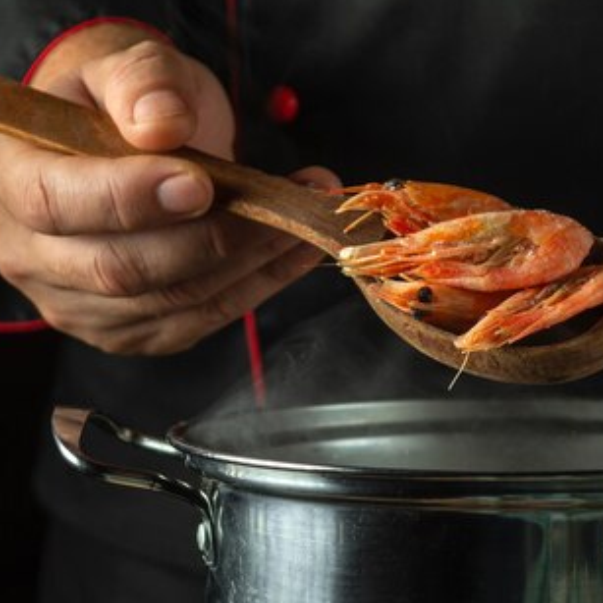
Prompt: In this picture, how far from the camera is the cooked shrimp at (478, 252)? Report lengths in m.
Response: Approximately 0.796 m.

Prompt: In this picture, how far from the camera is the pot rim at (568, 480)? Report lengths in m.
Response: Approximately 0.665 m.

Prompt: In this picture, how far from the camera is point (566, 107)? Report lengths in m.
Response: Approximately 0.964 m.

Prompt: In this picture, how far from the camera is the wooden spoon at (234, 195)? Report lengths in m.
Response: Approximately 0.831 m.

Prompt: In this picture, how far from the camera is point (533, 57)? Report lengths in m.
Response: Approximately 0.960 m.

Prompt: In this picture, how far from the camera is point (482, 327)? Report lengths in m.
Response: Approximately 0.783 m.

